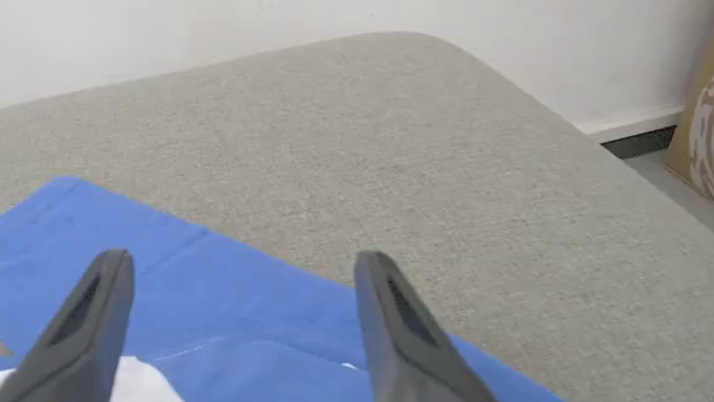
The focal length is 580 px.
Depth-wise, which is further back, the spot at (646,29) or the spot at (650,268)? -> The spot at (646,29).
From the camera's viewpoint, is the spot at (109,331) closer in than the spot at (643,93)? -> Yes.
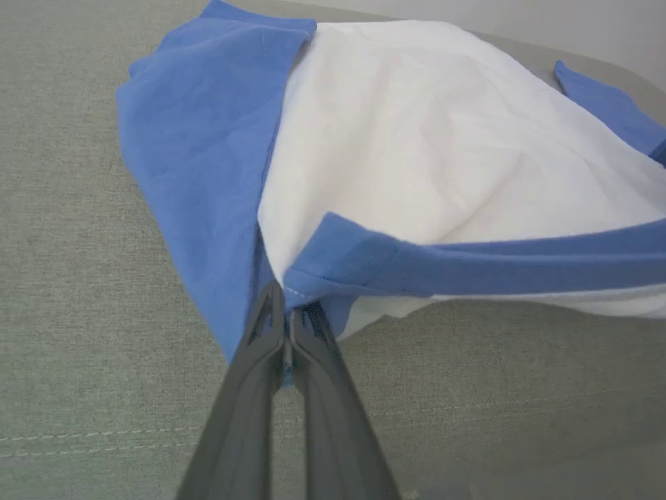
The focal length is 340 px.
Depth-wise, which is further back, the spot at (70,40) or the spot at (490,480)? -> The spot at (70,40).
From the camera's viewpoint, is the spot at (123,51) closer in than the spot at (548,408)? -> No.
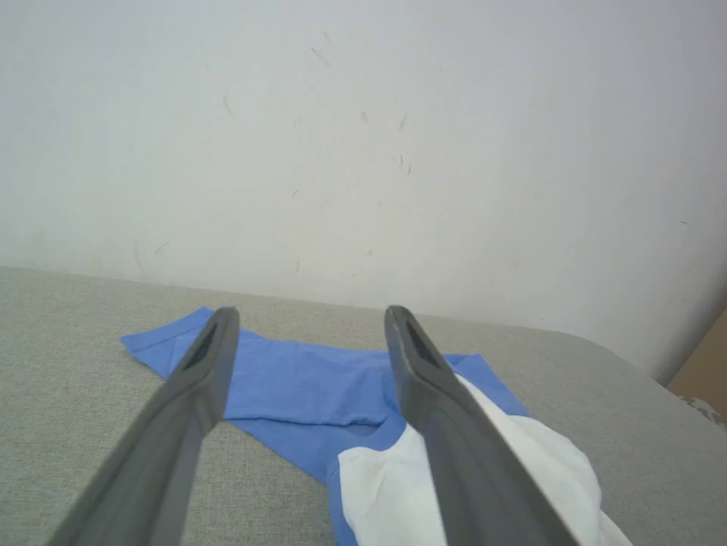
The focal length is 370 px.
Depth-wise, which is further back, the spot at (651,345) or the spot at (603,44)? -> The spot at (651,345).
